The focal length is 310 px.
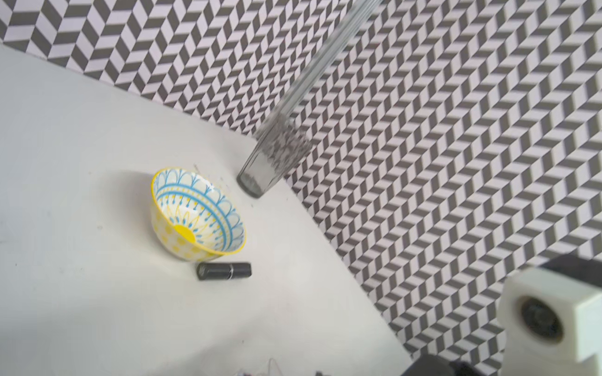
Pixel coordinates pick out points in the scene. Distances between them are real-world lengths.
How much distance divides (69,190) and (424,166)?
2.087 ft

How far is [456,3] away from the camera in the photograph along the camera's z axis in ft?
2.276

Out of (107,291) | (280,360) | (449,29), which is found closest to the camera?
(107,291)

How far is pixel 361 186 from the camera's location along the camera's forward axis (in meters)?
0.749

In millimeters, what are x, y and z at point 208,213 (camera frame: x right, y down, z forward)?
(-121, 33, 395)

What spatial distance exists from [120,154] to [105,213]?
112mm

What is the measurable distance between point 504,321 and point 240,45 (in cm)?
62.2

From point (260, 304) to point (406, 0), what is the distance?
0.693m

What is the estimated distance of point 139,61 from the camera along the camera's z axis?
1.687 ft

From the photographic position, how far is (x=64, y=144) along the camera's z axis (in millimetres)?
335

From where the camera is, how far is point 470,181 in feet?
2.151

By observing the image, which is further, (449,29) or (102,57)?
(449,29)

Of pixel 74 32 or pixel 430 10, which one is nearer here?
pixel 74 32

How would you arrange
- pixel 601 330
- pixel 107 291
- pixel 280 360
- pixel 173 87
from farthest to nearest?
pixel 173 87
pixel 280 360
pixel 107 291
pixel 601 330

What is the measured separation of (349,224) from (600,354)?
61.8 centimetres

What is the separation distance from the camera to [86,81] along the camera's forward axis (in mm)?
452

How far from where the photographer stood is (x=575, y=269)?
15.0 centimetres

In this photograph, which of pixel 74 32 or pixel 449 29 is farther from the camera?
pixel 449 29

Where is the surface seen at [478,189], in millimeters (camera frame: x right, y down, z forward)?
(344, 5, 649)

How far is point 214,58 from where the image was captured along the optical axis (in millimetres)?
614

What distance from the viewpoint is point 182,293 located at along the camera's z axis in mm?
313

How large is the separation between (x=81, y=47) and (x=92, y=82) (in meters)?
0.047

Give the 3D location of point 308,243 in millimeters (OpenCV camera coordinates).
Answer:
(14, 109, 637)
